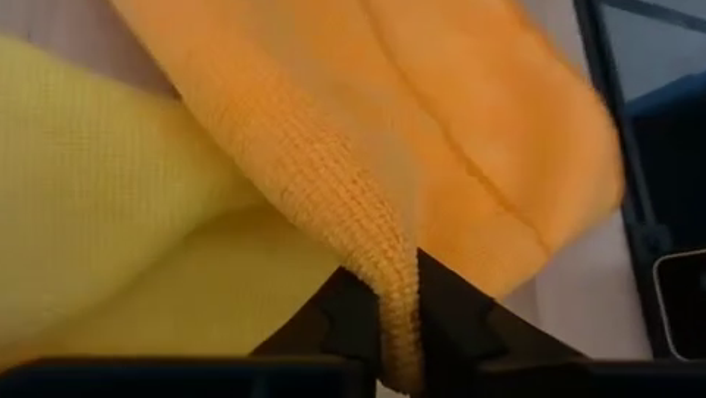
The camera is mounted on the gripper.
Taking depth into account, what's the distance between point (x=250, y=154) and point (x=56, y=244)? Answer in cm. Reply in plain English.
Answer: The distance is about 5.1 cm.
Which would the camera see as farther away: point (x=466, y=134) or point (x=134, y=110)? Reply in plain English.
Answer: Point (x=466, y=134) is deeper.
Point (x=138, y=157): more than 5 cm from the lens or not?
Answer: yes
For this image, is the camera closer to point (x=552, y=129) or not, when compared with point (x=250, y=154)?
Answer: no
